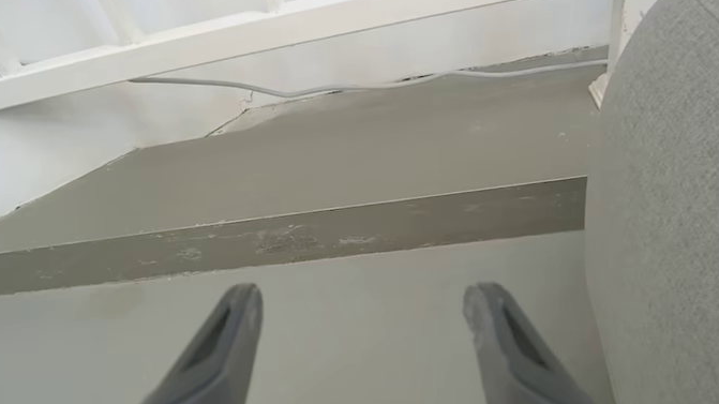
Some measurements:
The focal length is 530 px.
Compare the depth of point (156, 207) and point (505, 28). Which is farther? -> Point (505, 28).
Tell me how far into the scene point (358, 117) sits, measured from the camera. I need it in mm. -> Roughly 781 millimetres.
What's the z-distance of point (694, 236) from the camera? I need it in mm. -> Roughly 204 millimetres.
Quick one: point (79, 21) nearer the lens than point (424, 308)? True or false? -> False.
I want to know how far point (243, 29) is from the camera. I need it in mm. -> Roughly 635 millimetres.
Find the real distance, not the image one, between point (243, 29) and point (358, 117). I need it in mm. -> Roughly 214 millimetres.
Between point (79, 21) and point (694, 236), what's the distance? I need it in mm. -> Roughly 839 millimetres.
